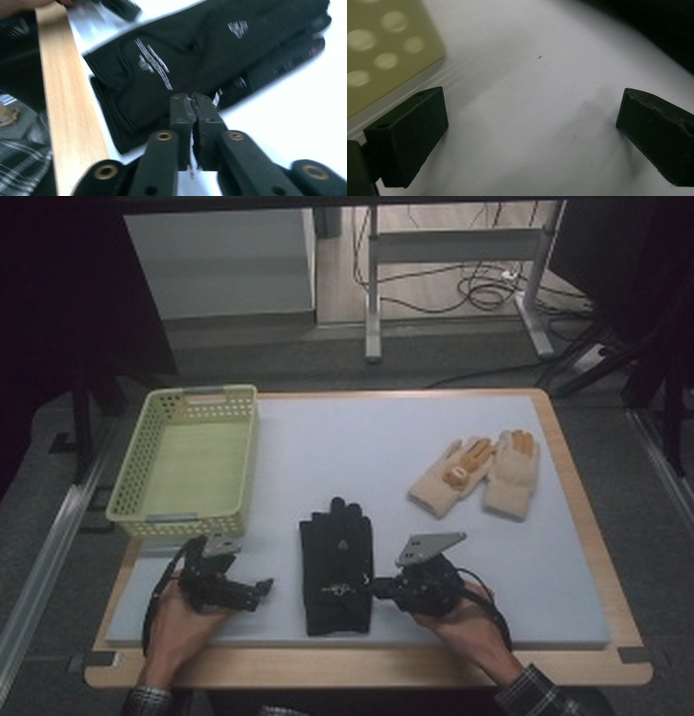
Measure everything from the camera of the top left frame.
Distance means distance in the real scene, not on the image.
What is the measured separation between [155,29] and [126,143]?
112 millimetres

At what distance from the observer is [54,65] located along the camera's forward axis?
0.231 meters

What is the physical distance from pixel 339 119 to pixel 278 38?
0.084m

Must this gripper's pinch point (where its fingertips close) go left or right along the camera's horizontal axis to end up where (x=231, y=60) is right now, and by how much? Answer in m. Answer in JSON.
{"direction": "right", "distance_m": 0.044}

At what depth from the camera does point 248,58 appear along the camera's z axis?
162 millimetres

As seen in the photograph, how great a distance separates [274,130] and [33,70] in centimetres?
37.7

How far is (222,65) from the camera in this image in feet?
0.526

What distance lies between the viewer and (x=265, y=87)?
158 millimetres

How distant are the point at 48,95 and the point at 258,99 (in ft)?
0.738

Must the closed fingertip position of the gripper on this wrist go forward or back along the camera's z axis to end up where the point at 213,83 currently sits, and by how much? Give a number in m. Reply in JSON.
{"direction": "forward", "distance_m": 0.041}

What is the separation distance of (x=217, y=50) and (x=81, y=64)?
168 millimetres

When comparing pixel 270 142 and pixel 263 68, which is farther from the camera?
pixel 263 68

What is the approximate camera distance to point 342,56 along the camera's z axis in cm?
16.0

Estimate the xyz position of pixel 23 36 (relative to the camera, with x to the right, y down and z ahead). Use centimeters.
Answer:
(-22.4, -9.2, 26.4)

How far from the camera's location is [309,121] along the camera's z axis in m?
0.137

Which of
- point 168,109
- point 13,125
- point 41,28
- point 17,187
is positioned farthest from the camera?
point 13,125

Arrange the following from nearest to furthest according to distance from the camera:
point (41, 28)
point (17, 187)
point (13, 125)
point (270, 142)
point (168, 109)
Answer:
point (270, 142), point (168, 109), point (17, 187), point (41, 28), point (13, 125)

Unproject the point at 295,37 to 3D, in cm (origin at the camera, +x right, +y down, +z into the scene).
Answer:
(11.8, -5.9, 17.1)

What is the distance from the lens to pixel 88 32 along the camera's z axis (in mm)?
227

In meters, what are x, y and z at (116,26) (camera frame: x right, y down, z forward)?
(-0.072, -0.091, 0.225)

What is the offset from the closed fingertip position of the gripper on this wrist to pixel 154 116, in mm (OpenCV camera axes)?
(-23, 8, 27)

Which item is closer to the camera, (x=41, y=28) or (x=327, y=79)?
(x=327, y=79)

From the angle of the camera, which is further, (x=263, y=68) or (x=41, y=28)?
(x=41, y=28)

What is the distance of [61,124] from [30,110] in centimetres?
119.3

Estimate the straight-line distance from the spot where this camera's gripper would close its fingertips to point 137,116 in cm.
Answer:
4.5

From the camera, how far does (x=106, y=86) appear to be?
15.4 centimetres

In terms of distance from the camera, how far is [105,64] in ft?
0.533
